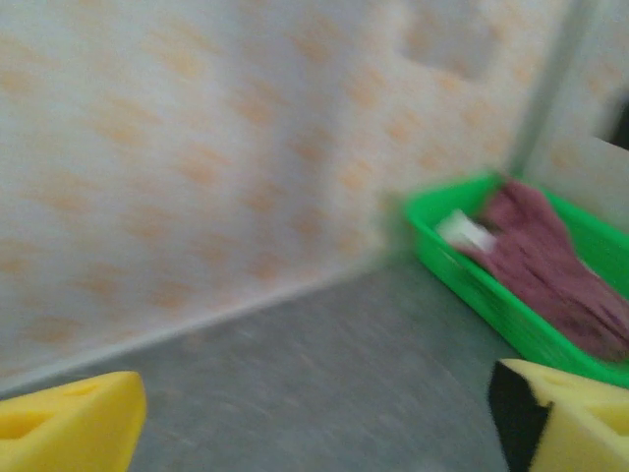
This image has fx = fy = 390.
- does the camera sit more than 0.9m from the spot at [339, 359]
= No.
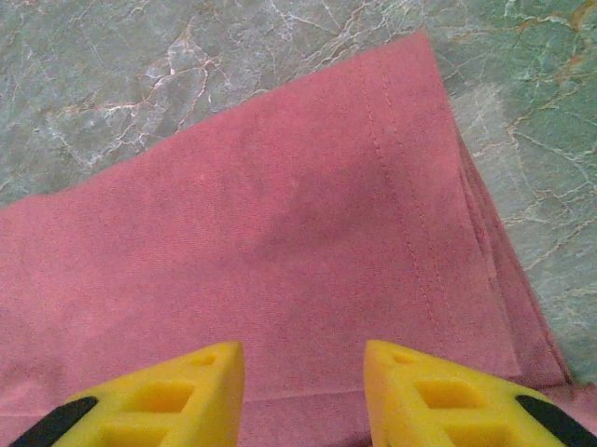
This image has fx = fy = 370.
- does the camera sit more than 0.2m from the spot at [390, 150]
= No.
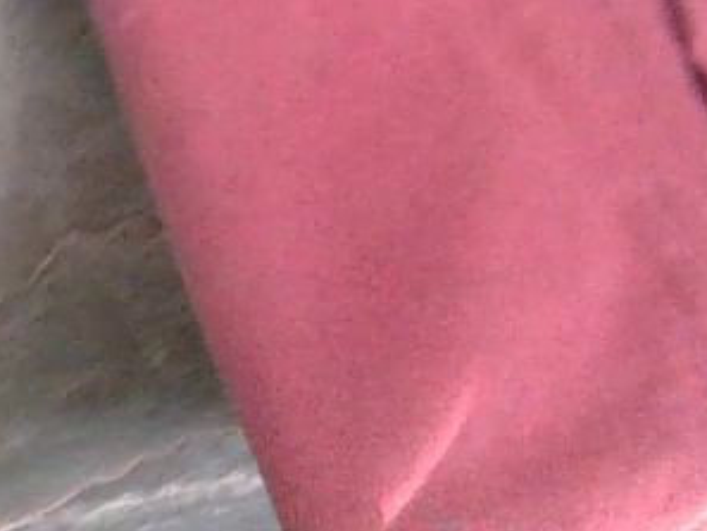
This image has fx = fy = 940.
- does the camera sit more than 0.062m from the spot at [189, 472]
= Yes.
